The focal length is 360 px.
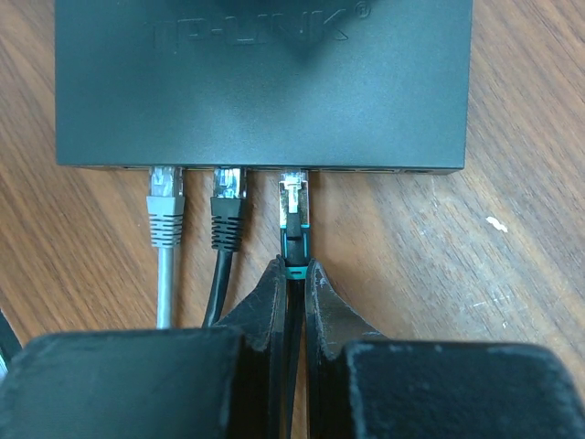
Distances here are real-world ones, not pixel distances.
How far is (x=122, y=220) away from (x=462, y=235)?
152 mm

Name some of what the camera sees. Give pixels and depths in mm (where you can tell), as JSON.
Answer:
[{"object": "switch", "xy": [266, 81], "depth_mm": 128}, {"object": "grey plug", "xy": [166, 206], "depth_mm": 149}, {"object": "black plug", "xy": [228, 206], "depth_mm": 144}, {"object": "teal band", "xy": [296, 273]}]

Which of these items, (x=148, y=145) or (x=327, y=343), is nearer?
(x=327, y=343)

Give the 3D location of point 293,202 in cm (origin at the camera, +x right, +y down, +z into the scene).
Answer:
(-0.2, -0.9, 13.9)

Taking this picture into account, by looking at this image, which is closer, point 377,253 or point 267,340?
point 267,340

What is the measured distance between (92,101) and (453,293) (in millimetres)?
162

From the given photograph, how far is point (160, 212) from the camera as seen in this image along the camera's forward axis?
0.15 m

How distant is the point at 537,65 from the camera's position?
0.443 ft

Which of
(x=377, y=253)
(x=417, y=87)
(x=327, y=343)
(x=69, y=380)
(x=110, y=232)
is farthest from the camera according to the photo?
(x=110, y=232)

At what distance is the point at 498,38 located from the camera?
137mm

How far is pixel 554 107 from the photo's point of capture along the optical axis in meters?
0.14

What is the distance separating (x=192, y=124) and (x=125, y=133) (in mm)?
28

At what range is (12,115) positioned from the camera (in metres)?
0.18

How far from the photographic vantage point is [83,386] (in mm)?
31

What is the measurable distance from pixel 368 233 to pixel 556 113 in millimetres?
84

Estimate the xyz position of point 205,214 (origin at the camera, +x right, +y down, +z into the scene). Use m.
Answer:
(-0.043, -0.005, 0.162)

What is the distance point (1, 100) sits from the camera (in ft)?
0.59

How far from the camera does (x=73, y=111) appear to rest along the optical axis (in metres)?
0.14
